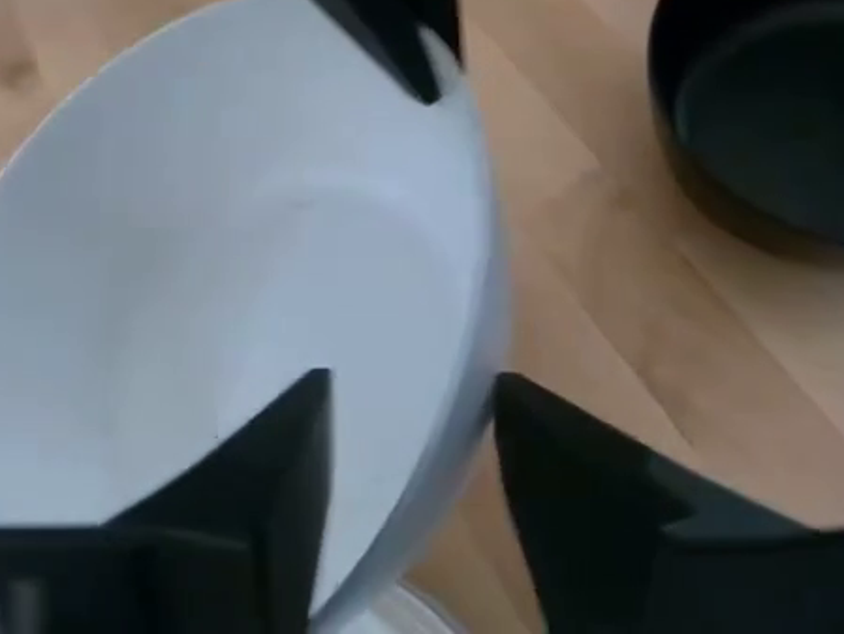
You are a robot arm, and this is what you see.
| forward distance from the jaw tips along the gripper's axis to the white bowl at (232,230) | 9 centimetres. |
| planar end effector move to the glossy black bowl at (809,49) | Right by 19 centimetres and up by 7 centimetres. |
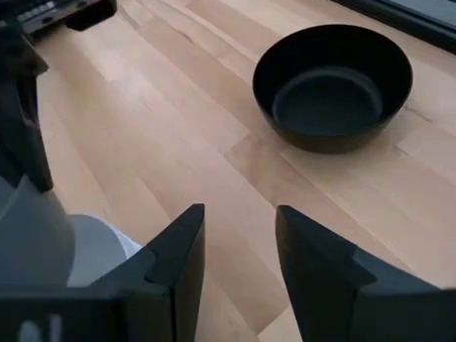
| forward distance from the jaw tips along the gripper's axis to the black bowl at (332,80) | 32 centimetres. |
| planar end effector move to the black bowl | Right by 13 centimetres and up by 1 centimetre. |
